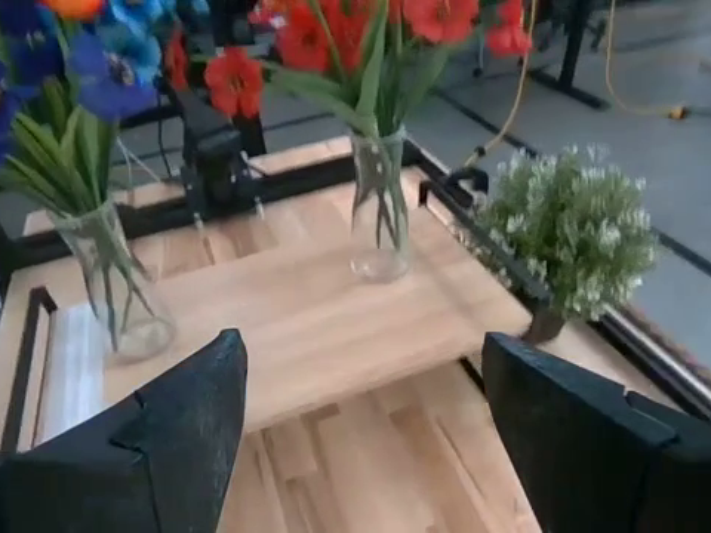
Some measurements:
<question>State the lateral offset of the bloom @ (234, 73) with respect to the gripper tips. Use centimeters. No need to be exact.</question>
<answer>6 to the left</answer>
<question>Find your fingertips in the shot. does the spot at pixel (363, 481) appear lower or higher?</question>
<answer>lower</answer>
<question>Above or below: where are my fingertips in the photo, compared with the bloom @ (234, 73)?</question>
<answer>below</answer>
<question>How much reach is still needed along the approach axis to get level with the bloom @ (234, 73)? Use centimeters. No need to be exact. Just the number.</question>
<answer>19</answer>
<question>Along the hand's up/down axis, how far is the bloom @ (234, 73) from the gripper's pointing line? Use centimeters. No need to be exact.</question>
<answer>6 up</answer>
